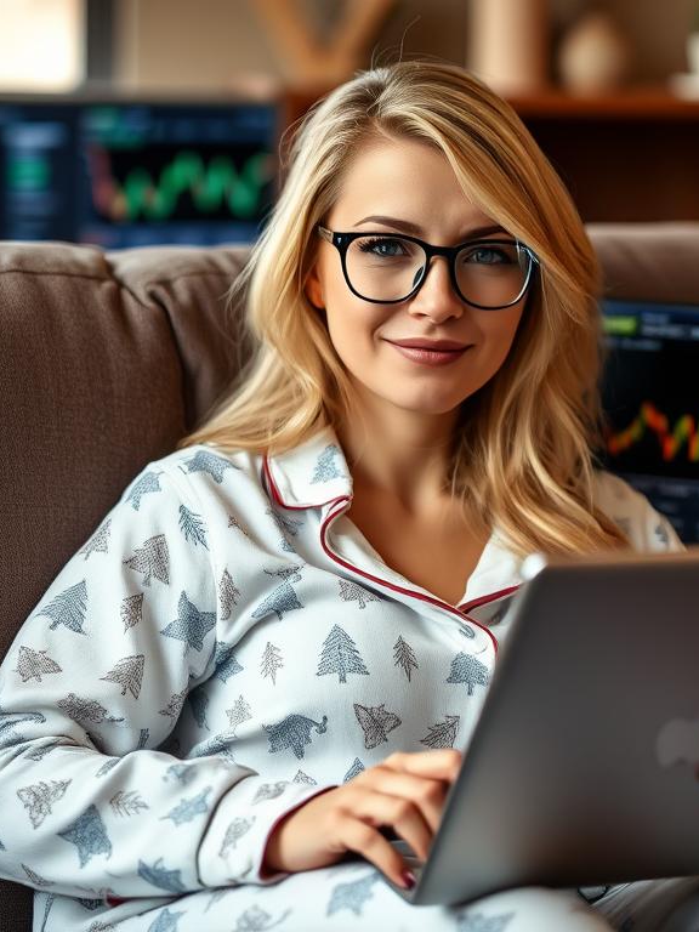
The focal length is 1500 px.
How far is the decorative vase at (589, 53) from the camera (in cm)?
340.8
